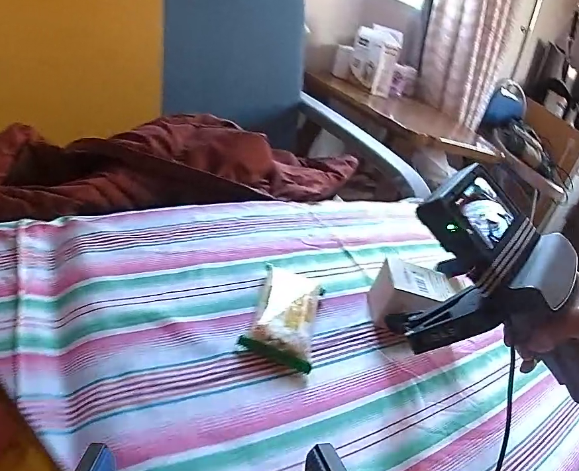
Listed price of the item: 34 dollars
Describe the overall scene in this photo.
A bed or similar flat surface is covered with a striped sheet in pink, green, white and dark tones, with a clear packet and a small pale box on it. A hand at the right holds a black gripper device around the box. Behind are a crumpled dark red cloth, a yellow and blue-grey backdrop, and a wooden table with boxes near a curtain.

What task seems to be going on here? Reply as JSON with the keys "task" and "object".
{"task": "grasping or placing an object with a hand-held gripper", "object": "small pale box"}

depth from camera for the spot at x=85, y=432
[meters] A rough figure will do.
0.22 meters

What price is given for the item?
34 dollars

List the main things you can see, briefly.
Striped sheet, clear packet, pale box, black gripper, hand, dark red cloth, wooden table, curtain

